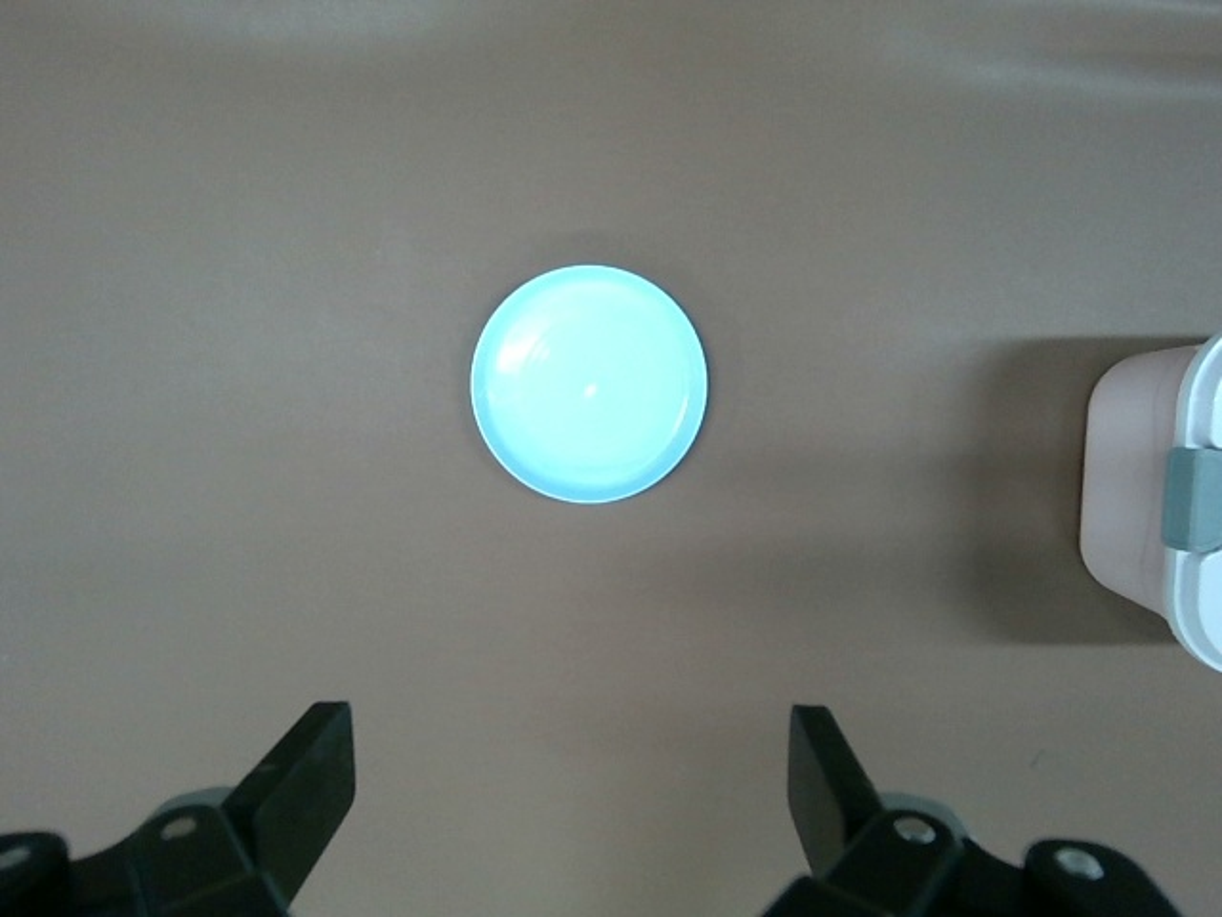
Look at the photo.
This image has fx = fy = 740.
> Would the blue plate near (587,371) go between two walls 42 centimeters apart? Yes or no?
yes
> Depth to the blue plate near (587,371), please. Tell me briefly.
The distance between the lens and the blue plate near (587,371) is 59.0 centimeters.
